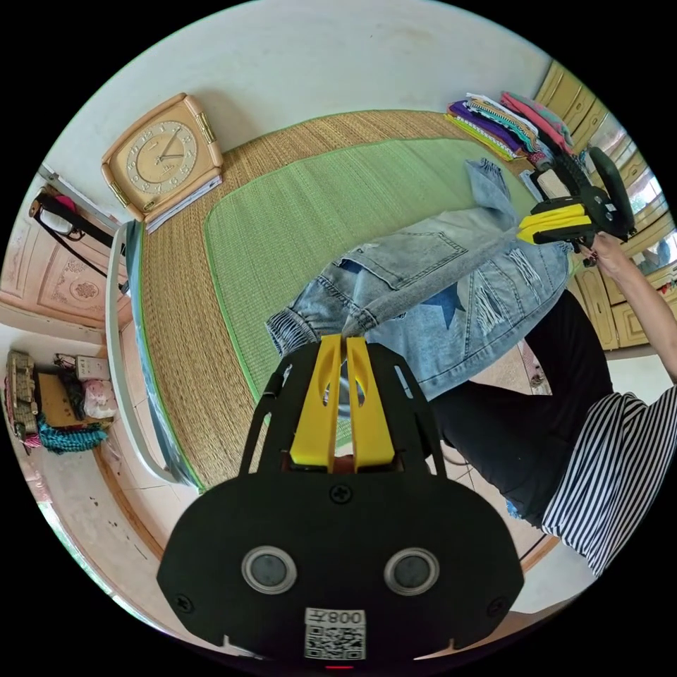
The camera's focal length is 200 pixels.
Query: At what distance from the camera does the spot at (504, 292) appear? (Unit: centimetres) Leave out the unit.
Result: 39.6
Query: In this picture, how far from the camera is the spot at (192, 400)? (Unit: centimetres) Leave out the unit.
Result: 38.2
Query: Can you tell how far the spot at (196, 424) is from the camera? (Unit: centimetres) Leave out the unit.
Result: 37.7
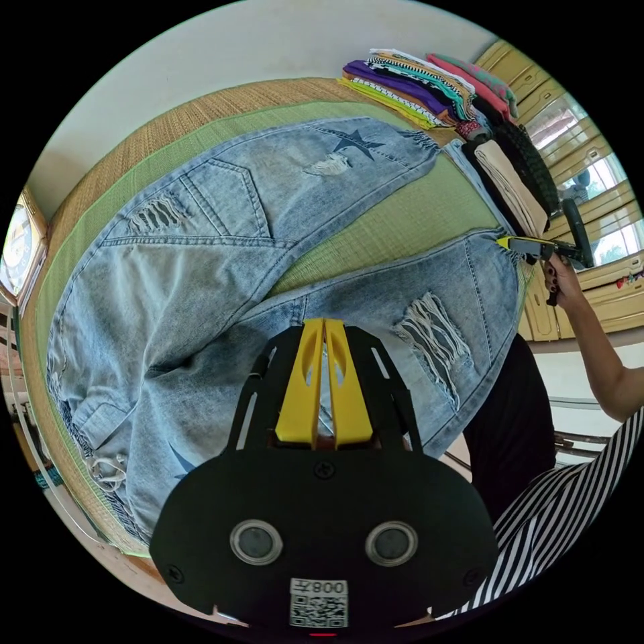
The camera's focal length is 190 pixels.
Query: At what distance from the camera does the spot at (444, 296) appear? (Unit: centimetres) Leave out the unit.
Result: 25.2
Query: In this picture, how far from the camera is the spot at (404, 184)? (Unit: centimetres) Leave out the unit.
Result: 27.1
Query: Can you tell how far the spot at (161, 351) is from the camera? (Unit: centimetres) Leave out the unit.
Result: 14.8
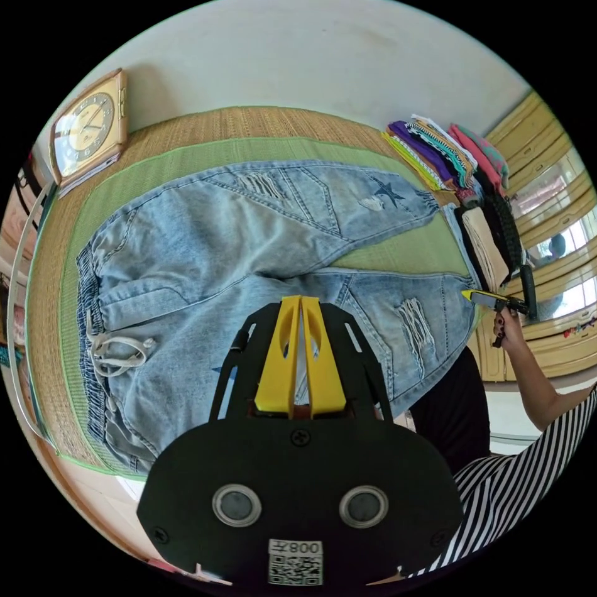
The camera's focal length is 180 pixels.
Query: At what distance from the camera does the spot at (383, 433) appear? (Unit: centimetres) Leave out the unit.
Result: 4.4
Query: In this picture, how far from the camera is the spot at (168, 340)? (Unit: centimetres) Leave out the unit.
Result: 21.7
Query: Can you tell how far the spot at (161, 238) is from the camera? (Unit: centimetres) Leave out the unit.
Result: 25.2
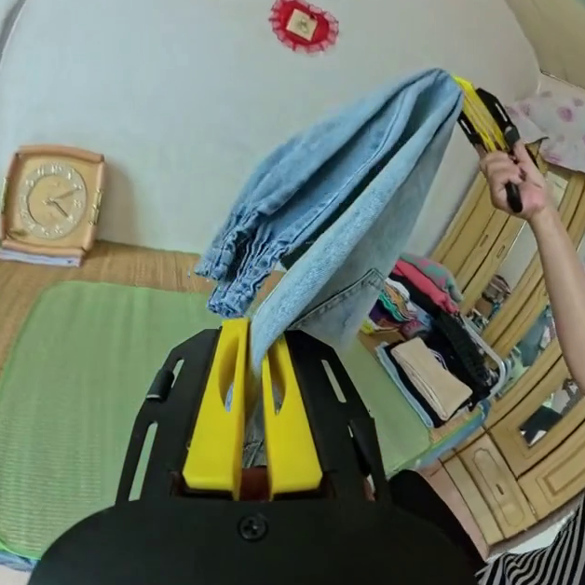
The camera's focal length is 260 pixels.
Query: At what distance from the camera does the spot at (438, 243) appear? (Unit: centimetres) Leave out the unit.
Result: 175.4
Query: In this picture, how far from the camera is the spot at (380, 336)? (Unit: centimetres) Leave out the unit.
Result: 124.5
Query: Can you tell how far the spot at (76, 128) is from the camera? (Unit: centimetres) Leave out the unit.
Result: 60.4
